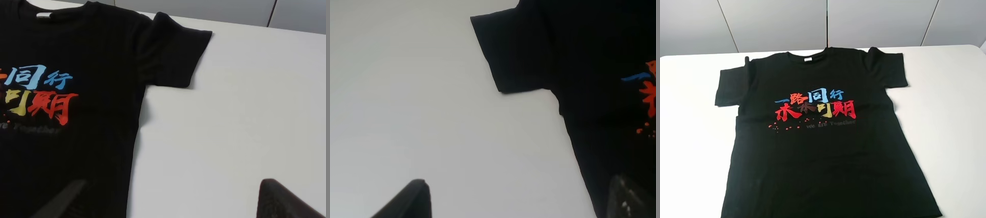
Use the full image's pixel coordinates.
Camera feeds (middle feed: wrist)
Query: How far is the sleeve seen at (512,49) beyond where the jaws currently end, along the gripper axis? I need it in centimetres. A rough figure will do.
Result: 39
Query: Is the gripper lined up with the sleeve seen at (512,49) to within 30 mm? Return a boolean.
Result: False
